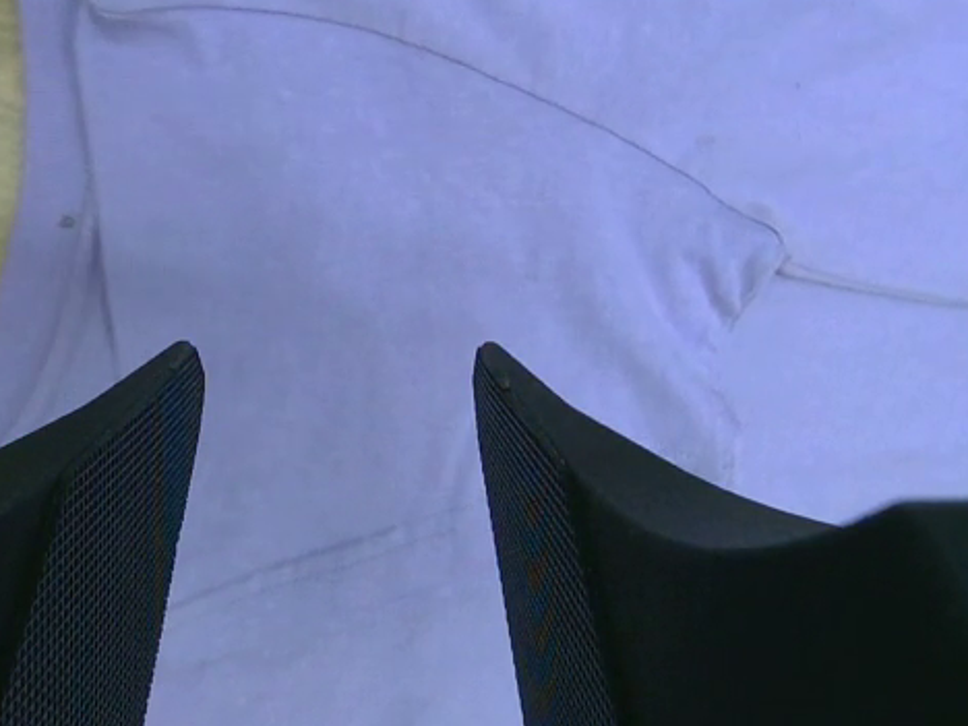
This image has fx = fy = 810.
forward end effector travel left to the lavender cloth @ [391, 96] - 10.9 centimetres
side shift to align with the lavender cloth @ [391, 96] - 1.4 centimetres to the right
